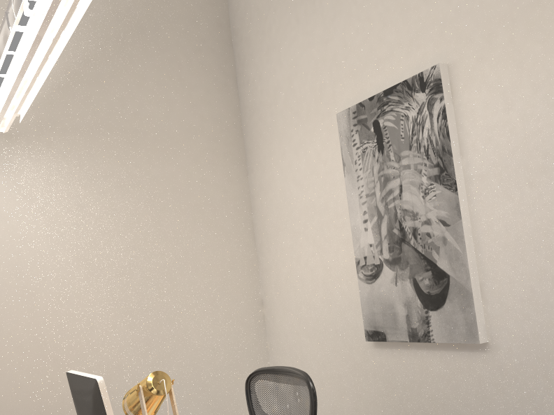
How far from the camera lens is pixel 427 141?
2714 mm

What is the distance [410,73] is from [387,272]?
3.06 feet

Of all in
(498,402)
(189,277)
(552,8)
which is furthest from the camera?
(189,277)

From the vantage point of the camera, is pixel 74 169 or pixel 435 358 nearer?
pixel 435 358

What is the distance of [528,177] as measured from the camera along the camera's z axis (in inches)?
92.2

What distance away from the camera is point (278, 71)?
3.81 metres

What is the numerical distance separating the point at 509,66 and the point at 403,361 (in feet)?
4.67

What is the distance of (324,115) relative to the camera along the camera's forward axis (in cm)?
343

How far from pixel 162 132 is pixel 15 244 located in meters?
1.11

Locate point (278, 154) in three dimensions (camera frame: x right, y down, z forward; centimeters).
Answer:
(1, -32, 384)

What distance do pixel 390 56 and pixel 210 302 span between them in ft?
6.11

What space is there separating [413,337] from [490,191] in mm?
775

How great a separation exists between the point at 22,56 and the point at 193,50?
1901mm

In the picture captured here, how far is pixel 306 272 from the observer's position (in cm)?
363

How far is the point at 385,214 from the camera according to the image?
2957 mm

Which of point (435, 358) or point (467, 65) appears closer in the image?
point (467, 65)

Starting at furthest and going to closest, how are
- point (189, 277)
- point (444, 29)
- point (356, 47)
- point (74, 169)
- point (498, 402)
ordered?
1. point (189, 277)
2. point (74, 169)
3. point (356, 47)
4. point (444, 29)
5. point (498, 402)

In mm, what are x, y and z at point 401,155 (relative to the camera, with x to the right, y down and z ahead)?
(570, -239, 2854)

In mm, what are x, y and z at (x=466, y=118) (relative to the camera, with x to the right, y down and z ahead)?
(788, -369, 2584)

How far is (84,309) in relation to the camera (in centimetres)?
348

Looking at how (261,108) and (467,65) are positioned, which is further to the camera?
(261,108)

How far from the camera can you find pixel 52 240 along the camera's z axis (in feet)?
11.3

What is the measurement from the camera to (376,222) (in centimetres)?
301
